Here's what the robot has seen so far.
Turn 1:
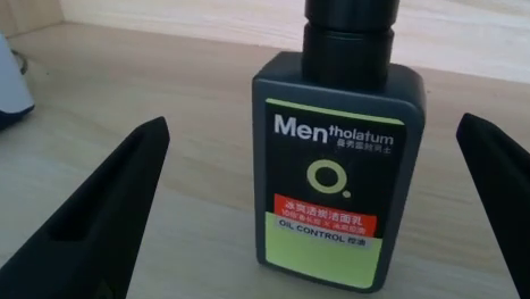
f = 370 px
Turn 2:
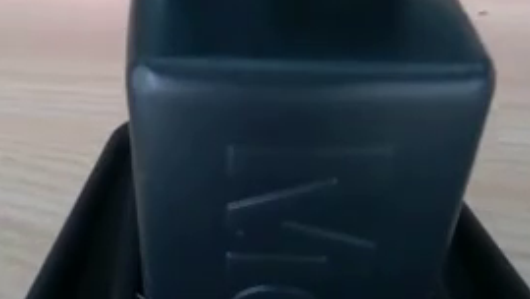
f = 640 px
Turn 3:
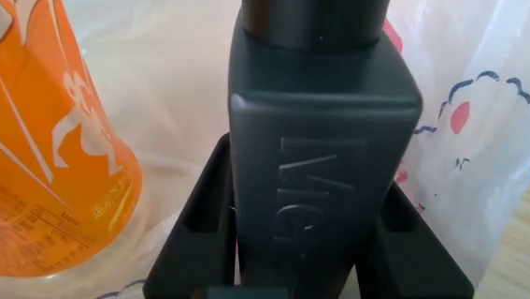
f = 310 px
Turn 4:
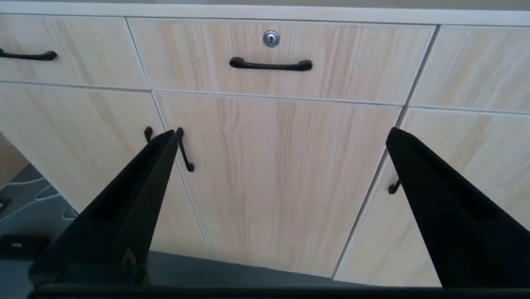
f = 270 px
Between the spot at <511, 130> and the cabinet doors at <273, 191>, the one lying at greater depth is the cabinet doors at <273, 191>.
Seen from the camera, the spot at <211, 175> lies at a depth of five hundred eighty millimetres.
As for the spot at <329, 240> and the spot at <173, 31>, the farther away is the spot at <329, 240>.
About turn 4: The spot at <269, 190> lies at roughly six hundred one millimetres from the camera.
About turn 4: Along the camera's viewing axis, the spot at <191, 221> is seven hundred eighty millimetres out.
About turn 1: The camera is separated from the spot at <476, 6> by three hundred fifty-four millimetres.
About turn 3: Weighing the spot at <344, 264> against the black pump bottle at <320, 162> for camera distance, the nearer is the black pump bottle at <320, 162>.
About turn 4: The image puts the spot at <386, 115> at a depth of four hundred seventeen millimetres.
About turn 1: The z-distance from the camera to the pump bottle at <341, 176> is one hundred forty-three millimetres.
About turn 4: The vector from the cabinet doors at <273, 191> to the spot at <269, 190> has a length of nine millimetres.
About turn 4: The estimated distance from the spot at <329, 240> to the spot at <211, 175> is four hundred two millimetres.
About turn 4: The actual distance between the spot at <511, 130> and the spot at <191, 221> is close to seven hundred thirty-four millimetres.
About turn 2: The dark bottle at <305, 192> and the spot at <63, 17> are three hundred twenty-one millimetres apart.
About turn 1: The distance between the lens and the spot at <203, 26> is four hundred ninety-six millimetres.
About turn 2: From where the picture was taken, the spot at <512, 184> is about two hundred ten millimetres away.
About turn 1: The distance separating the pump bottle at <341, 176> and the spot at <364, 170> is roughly nine millimetres.
